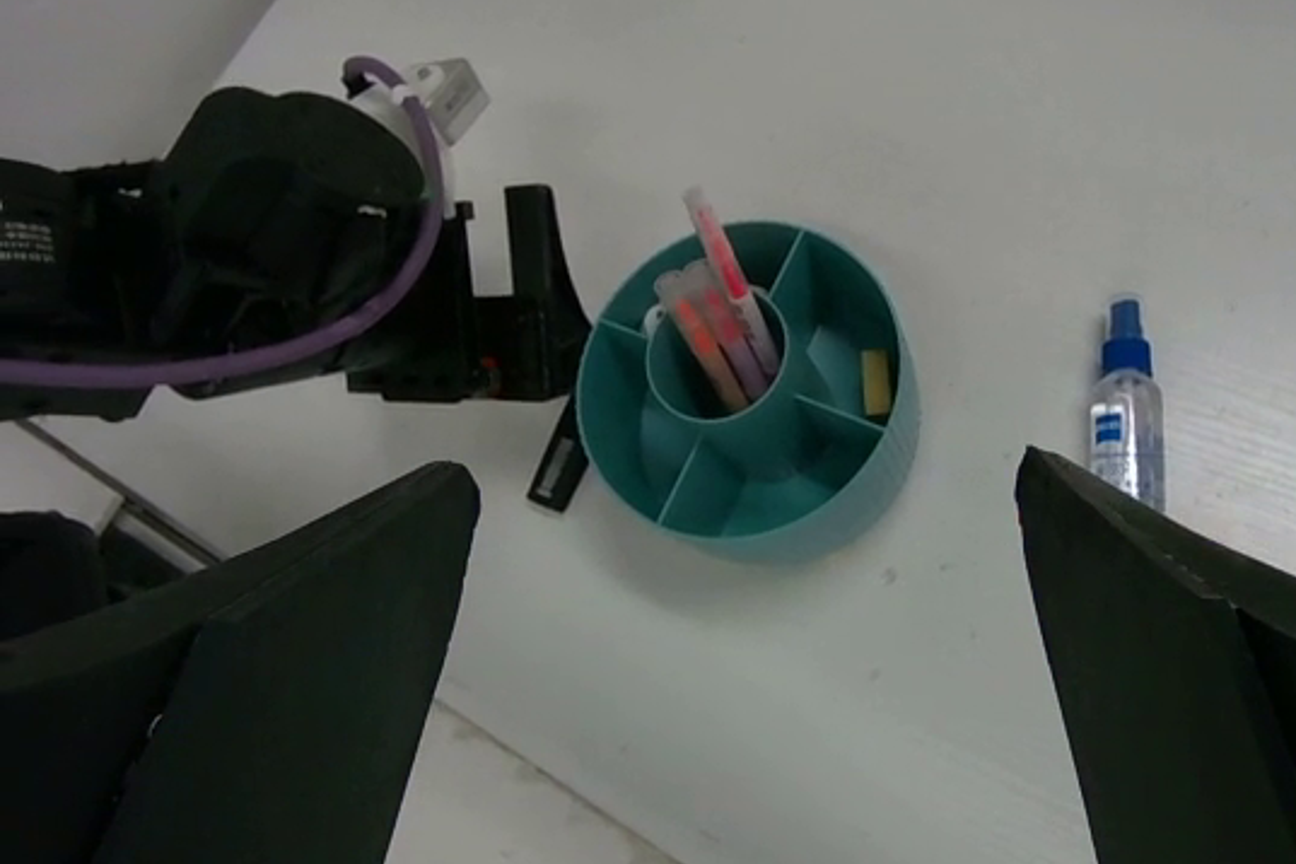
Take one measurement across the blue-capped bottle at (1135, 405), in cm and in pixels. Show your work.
Actual span ~ 3.1 cm
Edge pixels: (1092, 405), (1162, 405)
Span in the image = 1162 - 1092 = 70 px
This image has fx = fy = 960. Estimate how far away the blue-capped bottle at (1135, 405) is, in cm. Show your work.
Distance = focal length * actual span / span in the image = 960 * 3.1 / 70 = 42.5 cm
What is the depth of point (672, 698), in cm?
46.3
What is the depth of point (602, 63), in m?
0.628
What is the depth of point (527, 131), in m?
0.623
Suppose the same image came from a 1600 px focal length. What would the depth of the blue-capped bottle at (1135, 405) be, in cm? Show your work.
Distance = focal length * actual span / span in the image = 1600 * 3.1 / 70 = 70.9 cm
